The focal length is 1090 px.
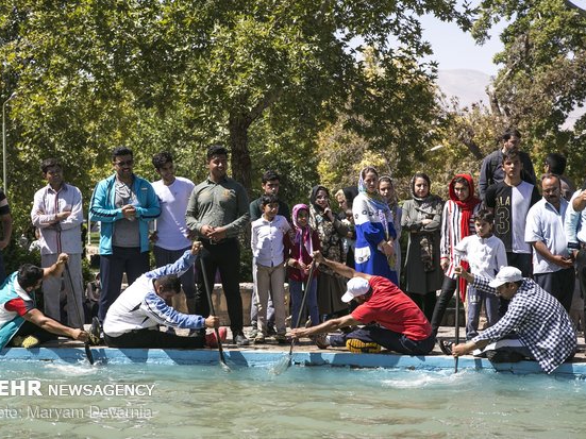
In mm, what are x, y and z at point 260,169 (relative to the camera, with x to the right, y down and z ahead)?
(-1271, -1926, 42148)

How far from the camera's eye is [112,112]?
22754mm

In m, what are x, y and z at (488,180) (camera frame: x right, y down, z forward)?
(2.31, -0.46, 12.93)

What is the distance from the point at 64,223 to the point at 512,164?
516 centimetres

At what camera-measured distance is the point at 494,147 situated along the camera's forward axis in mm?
39836

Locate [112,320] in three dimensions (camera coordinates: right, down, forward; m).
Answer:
(-1.97, 1.10, 11.88)

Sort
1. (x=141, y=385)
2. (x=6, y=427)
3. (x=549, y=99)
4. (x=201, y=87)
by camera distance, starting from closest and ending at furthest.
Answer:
(x=6, y=427)
(x=141, y=385)
(x=201, y=87)
(x=549, y=99)

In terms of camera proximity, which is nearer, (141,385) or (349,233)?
(141,385)

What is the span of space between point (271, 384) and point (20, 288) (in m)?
3.10

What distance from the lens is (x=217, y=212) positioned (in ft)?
40.4

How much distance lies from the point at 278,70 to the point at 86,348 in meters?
7.74

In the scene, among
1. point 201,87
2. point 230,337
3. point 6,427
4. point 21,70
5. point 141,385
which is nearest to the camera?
point 6,427

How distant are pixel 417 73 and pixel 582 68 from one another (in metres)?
15.4

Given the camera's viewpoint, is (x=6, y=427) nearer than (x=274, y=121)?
Yes

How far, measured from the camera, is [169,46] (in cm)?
1966

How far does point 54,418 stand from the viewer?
9126 millimetres

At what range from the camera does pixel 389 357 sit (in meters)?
11.3

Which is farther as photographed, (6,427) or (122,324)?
(122,324)

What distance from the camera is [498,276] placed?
10.8 metres

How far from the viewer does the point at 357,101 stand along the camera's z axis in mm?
21713

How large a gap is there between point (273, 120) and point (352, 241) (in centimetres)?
817

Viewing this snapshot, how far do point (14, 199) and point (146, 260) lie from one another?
88.2 ft

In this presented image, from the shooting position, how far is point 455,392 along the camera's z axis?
10214 mm
